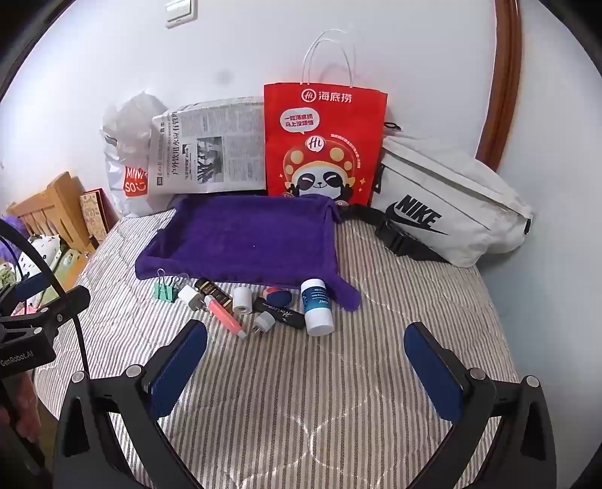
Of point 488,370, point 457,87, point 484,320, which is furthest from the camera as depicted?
point 457,87

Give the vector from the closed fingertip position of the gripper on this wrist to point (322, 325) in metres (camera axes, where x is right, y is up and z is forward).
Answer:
(0.020, -0.052, 0.154)

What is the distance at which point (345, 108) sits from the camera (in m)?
0.362

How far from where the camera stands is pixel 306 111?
0.372 meters

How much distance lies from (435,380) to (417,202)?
39.3 cm

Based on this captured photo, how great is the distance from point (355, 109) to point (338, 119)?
0.038 metres

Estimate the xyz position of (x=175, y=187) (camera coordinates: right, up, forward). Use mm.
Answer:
(-276, 145, 418)

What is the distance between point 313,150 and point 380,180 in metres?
0.153

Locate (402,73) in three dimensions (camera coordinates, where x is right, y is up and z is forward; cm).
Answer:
(21.5, 40.6, 36.1)

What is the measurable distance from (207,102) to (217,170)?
17.3 centimetres

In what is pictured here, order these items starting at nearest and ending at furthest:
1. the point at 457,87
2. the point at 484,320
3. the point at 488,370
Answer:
1. the point at 488,370
2. the point at 484,320
3. the point at 457,87

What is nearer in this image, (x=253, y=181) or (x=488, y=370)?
(x=488, y=370)

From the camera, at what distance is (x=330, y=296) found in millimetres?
342

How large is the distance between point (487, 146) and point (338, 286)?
543mm

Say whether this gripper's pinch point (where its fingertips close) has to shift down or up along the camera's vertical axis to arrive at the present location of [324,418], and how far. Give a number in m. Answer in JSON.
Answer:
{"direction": "down", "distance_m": 0.153}

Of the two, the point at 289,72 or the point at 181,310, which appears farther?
the point at 289,72

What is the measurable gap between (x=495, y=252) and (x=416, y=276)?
19.5 centimetres

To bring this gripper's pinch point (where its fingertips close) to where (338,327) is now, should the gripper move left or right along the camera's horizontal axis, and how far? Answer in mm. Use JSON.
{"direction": "right", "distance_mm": 45}

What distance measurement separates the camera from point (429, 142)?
35.5 centimetres

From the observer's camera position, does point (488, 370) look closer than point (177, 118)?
Yes

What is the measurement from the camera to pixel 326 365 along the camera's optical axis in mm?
273

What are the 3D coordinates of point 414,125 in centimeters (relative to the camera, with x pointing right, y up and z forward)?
(26.1, 31.3, 44.7)

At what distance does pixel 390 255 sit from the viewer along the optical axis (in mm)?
424

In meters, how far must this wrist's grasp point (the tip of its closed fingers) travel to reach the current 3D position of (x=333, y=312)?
0.211

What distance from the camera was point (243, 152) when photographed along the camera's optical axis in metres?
0.440

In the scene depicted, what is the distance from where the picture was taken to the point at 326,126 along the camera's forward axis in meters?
0.390

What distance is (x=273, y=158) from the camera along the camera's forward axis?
444 millimetres
